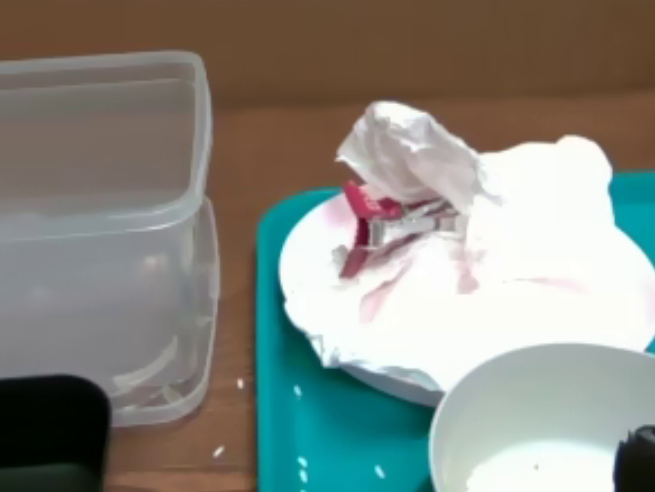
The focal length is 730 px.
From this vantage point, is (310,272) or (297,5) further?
(297,5)

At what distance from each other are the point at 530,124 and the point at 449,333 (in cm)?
28.1

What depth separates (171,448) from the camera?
0.314 metres

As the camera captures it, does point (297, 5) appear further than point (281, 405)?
Yes

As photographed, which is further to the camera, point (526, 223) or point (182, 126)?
point (182, 126)

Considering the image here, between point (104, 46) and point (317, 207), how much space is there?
0.278 m

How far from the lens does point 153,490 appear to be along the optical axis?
296 millimetres

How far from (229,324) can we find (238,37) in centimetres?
29.5

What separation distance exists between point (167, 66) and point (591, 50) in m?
0.378

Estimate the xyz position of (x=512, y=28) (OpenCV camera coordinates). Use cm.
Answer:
(15.0, -17.8, 59.8)

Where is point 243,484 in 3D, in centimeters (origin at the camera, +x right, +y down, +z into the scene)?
(-3.5, 9.6, 29.9)

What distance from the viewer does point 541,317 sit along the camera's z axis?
37.5 cm

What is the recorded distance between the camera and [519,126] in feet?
1.921

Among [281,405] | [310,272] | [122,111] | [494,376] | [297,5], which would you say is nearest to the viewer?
[494,376]

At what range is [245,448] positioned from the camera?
314 mm

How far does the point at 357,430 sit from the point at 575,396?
0.090 metres

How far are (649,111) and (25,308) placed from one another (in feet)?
1.700

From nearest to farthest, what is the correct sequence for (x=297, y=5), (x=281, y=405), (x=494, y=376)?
(x=494, y=376) < (x=281, y=405) < (x=297, y=5)

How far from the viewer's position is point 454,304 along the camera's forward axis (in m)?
0.386

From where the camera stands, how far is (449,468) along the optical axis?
0.263 metres

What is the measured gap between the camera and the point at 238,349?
0.368 meters

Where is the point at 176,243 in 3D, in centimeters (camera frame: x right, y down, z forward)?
(-5.8, -0.1, 27.6)

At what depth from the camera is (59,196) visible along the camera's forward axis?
17.85 inches
